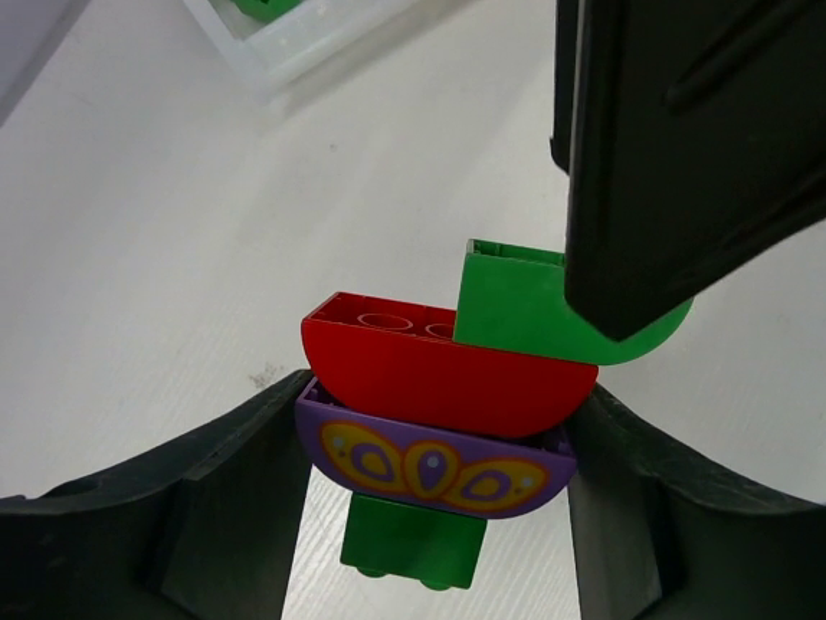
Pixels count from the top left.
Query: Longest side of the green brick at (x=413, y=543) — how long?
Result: about 0.030 m
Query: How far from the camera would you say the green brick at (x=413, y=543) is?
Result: about 0.127 m
